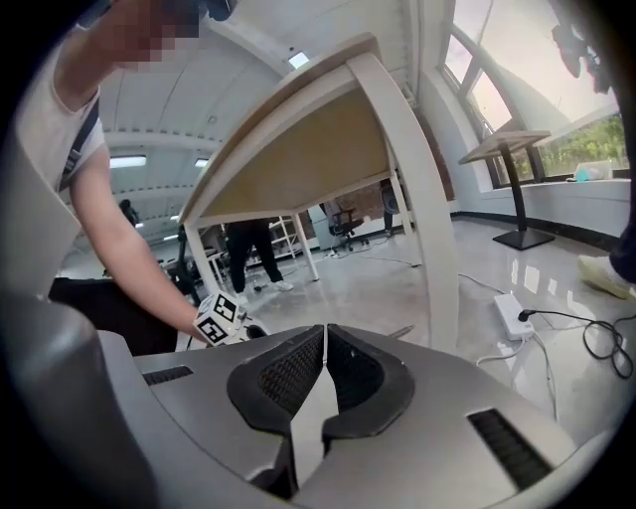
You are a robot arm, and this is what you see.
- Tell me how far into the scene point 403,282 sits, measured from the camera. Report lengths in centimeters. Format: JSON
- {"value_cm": 83}
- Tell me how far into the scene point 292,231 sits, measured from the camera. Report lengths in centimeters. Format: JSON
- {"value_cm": 379}
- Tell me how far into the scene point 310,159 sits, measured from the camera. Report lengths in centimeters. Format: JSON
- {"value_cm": 47}
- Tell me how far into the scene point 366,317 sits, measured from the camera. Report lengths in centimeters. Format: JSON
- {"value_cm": 65}
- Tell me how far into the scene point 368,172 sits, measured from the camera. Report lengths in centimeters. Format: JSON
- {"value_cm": 83}
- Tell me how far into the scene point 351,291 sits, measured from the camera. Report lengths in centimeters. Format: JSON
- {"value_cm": 96}
